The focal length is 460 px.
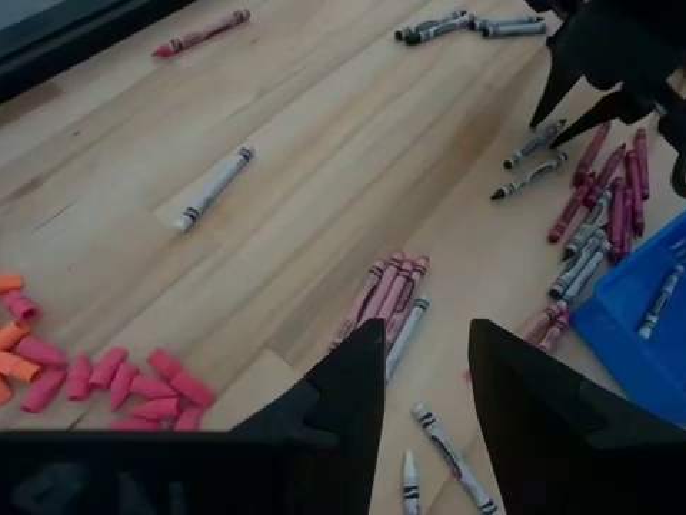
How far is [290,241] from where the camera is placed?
1.071ft

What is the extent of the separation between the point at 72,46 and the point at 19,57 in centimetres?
3.4

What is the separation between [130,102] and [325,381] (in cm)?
35.0

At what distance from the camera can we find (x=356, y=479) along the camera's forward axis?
63mm

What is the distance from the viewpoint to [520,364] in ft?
0.25

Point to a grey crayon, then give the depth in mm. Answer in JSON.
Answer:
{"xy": [662, 299], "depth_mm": 334}

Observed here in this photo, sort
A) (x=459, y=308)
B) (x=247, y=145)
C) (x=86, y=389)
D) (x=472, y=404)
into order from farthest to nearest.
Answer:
(x=247, y=145) → (x=459, y=308) → (x=472, y=404) → (x=86, y=389)

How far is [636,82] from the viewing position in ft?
0.98

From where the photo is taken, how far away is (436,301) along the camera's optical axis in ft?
1.05

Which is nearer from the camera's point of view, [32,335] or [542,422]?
[542,422]

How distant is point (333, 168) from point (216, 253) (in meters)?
0.11

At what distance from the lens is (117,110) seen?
1.160 ft

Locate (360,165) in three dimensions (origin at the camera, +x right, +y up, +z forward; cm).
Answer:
(1.4, 7.2, 36.2)

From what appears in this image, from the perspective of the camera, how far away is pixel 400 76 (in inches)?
16.12

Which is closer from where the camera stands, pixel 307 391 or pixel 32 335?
pixel 307 391

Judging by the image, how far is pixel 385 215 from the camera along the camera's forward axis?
1.132 ft

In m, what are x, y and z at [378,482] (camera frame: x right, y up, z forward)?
(0.021, -0.131, 0.267)

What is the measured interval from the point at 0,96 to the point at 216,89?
0.14m
